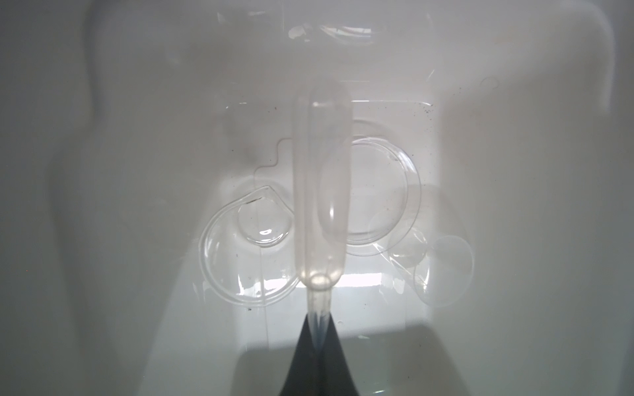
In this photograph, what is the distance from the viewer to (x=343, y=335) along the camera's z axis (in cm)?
21.8

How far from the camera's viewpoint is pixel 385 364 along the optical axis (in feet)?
0.759

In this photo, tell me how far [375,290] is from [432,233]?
0.249 ft

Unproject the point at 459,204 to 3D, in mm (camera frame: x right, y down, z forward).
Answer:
(116, 5, 183)

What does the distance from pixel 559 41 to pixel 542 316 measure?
0.137 metres

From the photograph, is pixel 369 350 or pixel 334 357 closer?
pixel 334 357

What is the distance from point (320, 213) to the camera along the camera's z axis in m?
0.195

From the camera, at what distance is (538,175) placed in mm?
125

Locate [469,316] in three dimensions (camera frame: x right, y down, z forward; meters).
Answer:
(0.123, 0.089, 0.180)

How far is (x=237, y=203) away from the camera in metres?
0.184

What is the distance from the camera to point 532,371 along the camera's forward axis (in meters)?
0.136

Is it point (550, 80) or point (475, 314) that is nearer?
point (550, 80)

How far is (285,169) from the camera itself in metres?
0.185

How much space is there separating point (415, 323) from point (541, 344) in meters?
0.111

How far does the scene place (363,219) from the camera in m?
0.202

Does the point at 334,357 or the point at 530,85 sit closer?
the point at 334,357

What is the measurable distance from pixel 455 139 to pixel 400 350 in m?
0.201
